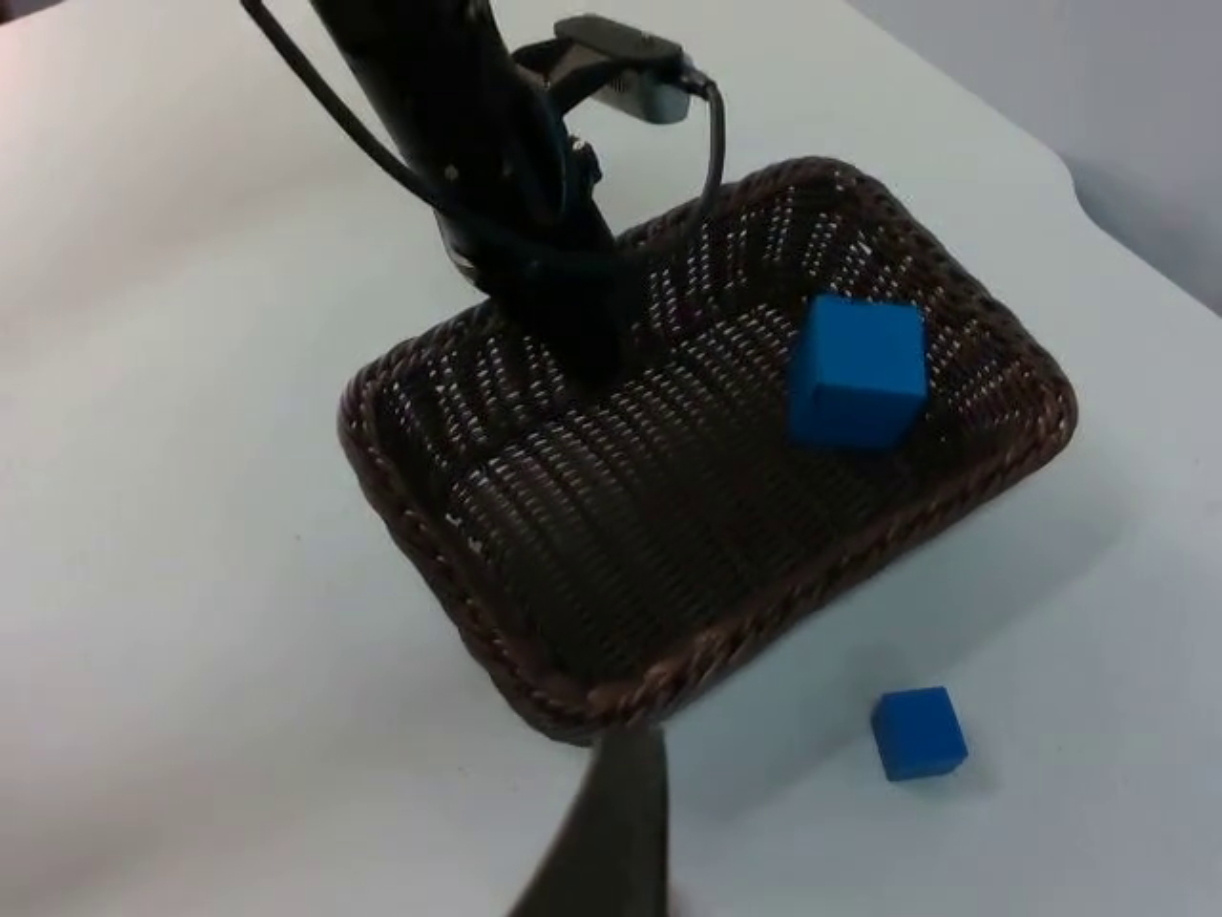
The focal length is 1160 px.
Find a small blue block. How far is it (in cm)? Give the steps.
Pixel: (917, 730)
Edges: (907, 690), (929, 777)
Apparent size = √((929 - 907)² + (777 - 690)²) = 90 px
True size ≈ 3.7 cm
Depth = focal length × true size / apparent size = 1160 × 3.7 / 90 = 47.7 cm
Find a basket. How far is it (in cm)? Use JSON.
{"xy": [575, 705], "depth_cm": 43.8}
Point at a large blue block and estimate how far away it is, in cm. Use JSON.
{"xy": [858, 369], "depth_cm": 52.9}
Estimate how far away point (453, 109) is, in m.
0.412
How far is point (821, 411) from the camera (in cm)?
53.7
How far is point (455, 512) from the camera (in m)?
0.550
